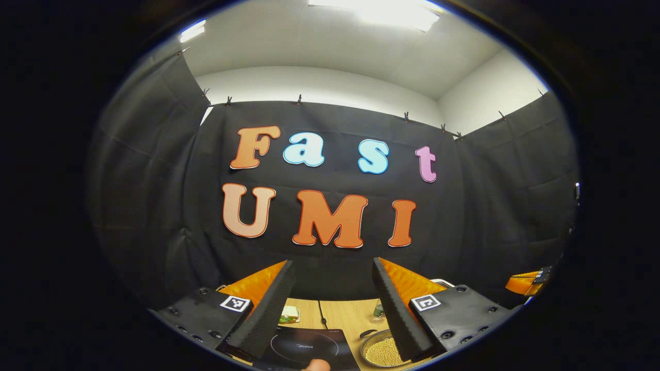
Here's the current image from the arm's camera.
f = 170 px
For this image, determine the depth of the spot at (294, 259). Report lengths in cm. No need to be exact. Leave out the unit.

76

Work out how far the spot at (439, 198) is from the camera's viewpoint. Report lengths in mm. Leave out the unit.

882

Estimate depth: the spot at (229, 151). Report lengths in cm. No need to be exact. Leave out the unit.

86

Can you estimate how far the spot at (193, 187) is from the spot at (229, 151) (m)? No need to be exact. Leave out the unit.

0.34

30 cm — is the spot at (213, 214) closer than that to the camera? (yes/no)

No

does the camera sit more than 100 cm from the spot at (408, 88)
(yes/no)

Yes

